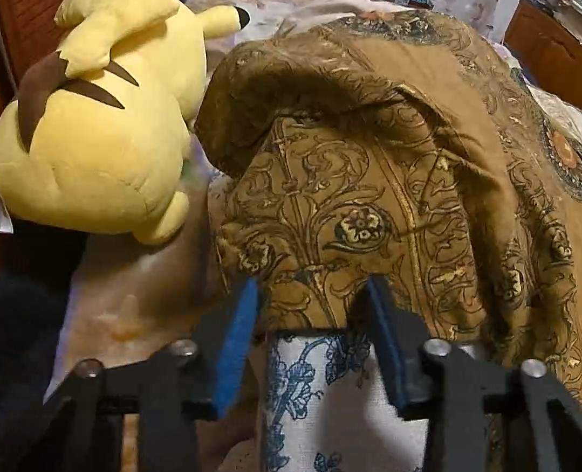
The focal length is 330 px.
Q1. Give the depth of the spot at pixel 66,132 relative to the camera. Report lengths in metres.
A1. Estimated at 0.240 m.

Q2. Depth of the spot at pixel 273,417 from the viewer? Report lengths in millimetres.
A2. Close to 102 mm.

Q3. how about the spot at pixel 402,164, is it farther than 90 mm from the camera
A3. Yep.

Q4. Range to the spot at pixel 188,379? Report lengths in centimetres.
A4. 7.0 cm from the camera.

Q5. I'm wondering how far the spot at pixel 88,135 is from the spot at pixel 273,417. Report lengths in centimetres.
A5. It's about 27.7 cm.

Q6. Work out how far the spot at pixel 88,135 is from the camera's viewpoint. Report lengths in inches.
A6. About 9.9 in.

